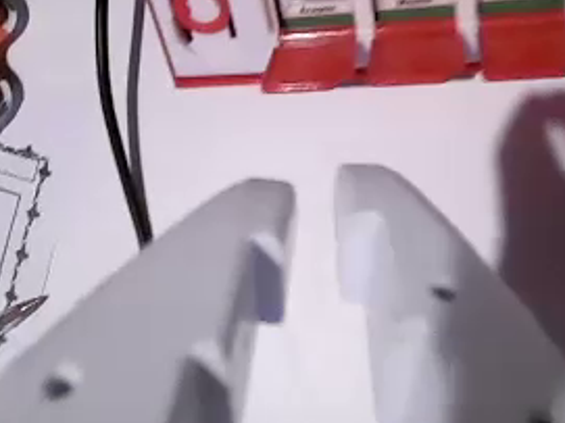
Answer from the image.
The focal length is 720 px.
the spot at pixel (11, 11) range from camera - 27.0 cm
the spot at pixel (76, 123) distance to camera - 27.1 cm
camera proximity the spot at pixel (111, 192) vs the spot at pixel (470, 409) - the spot at pixel (470, 409)
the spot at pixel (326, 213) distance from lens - 25.0 cm
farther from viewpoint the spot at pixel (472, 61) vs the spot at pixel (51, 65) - the spot at pixel (51, 65)
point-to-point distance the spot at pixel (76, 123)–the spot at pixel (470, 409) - 23.3 cm
